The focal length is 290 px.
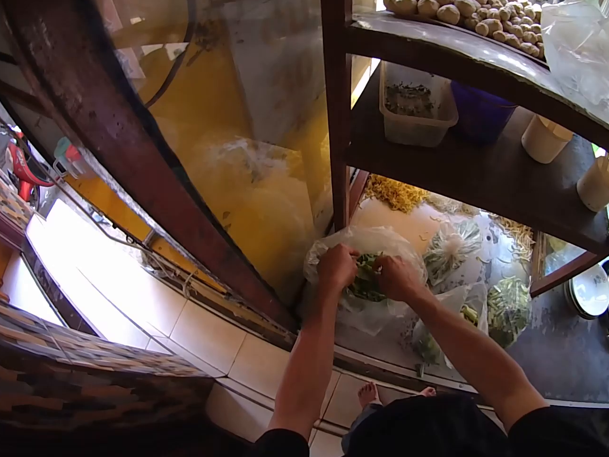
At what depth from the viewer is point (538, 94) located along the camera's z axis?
0.196 metres

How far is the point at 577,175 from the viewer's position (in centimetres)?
36.6

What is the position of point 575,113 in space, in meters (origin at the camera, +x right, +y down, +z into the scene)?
(0.273, -0.120, 0.183)

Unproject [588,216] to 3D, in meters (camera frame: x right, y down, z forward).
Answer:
(0.486, -0.018, 0.323)

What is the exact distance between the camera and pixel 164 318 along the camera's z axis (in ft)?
4.874

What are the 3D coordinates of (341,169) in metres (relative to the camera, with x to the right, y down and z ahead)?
(0.060, -0.098, 0.478)

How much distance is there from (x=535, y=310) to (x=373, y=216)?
0.494 metres

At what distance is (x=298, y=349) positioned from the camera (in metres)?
0.407

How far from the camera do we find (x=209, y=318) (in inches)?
57.44

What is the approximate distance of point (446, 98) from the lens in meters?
0.397

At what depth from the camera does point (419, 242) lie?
2.169 feet

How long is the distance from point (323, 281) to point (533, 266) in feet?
1.808

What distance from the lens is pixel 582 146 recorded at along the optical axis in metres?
0.396

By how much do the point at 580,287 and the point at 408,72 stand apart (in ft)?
2.252

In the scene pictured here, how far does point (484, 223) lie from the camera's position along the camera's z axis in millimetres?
661

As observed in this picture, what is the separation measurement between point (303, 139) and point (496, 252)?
55.3 cm
